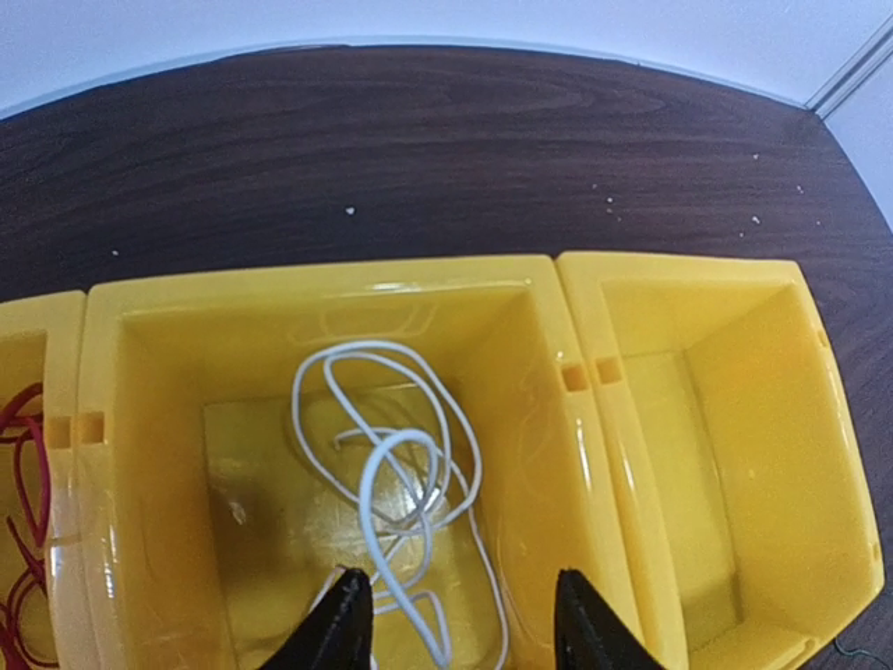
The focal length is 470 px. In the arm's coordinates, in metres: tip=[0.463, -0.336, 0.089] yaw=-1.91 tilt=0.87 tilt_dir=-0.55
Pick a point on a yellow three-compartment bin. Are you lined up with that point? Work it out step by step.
Yellow three-compartment bin: at (652, 401)
Where the gripper would land if it went straight down: (415, 573)
Error right in the image ≈ 0.106 m
Error up in the image ≈ 0.071 m
Image right, in the arm's axes = (cos(yaw), sin(yaw)) = (cos(-1.91), sin(-1.91)) = (-0.333, -0.943)
Image up, in the arm's axes = (-sin(yaw), cos(yaw)) = (0.943, -0.333)
Move = error right × image right + error up × image up = 0.106 × (-0.333, -0.943) + 0.071 × (0.943, -0.333) = (0.032, -0.124) m
New position = tip + move = (0.463, -0.336) + (0.032, -0.124) = (0.495, -0.460) m
Length of the move = √(0.032² + (-0.124)²) = 0.128 m
Lined up (within 0.02 m)? 0.128 ≥ 0.02, so no
